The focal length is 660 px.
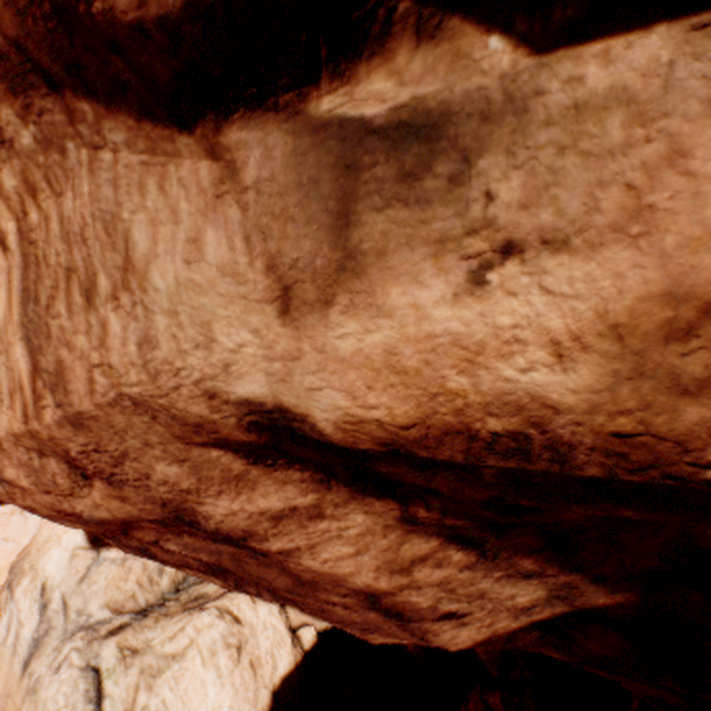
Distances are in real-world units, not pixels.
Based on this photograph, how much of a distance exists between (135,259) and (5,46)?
1234 mm

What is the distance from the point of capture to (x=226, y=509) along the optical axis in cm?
451

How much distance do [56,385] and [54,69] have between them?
1780mm

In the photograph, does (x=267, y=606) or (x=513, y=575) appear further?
(x=267, y=606)

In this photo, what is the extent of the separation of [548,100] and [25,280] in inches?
125

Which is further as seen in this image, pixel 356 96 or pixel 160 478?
pixel 160 478

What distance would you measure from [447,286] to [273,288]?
787mm

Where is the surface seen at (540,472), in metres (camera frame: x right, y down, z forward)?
(0.77, 0.50, 2.89)

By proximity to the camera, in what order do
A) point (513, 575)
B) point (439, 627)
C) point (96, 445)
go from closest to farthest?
point (96, 445), point (513, 575), point (439, 627)

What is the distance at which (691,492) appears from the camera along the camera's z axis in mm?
2583

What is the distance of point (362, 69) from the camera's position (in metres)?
2.80

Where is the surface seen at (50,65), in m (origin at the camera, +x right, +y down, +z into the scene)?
(-1.54, -1.45, 3.22)

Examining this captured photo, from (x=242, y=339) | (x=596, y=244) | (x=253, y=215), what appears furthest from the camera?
(x=242, y=339)

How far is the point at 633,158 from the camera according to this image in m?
2.37

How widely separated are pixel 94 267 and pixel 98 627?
13.0 meters

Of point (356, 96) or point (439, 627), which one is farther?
point (439, 627)

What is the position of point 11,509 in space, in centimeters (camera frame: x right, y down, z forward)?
(-1012, 451, 1822)

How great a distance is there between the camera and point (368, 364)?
3.00 m

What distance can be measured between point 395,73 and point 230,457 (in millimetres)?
2460

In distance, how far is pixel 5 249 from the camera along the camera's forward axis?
408 centimetres

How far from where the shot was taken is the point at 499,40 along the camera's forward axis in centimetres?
265

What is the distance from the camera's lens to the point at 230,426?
3.69 meters

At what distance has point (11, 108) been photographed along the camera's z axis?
11.7 feet
